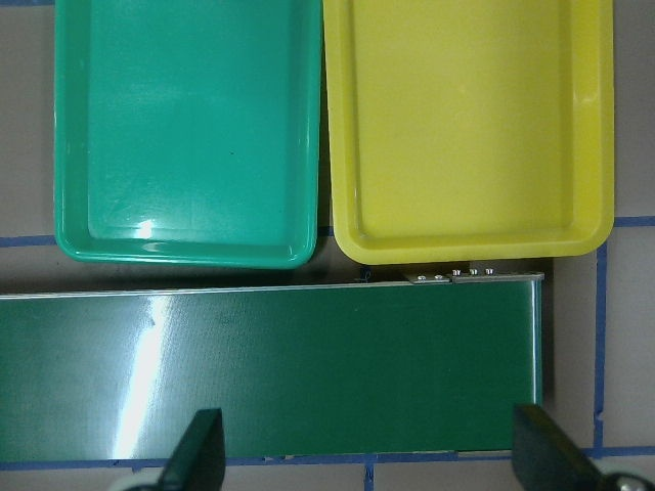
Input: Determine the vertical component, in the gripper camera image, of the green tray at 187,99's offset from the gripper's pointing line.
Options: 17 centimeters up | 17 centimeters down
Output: 17 centimeters up
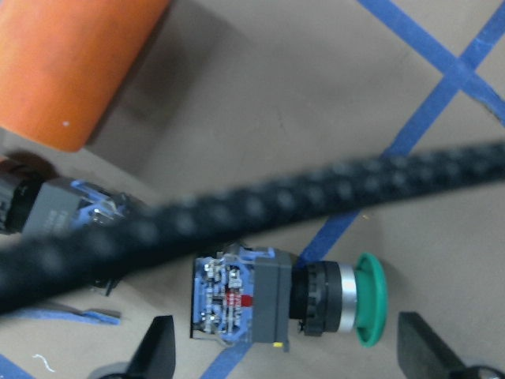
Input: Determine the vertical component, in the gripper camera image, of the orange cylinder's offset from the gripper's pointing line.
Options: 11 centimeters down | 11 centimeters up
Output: 11 centimeters up
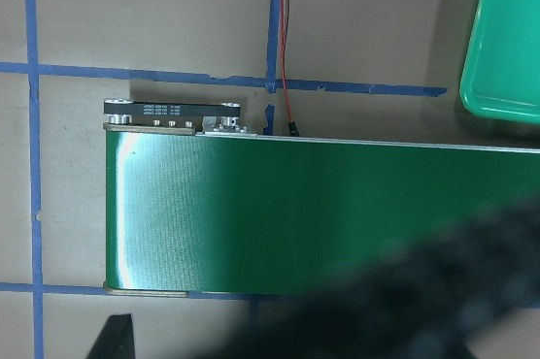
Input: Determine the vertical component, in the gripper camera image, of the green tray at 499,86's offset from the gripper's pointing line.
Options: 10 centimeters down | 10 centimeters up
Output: 10 centimeters up
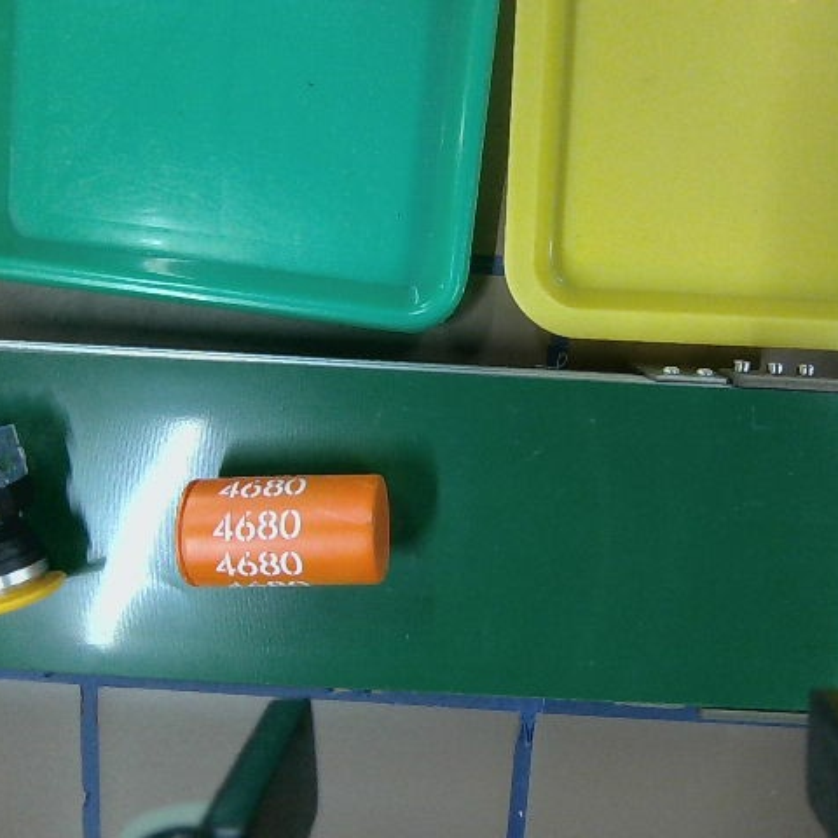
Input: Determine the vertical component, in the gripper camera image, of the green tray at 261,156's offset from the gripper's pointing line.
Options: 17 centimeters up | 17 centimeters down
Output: 17 centimeters up
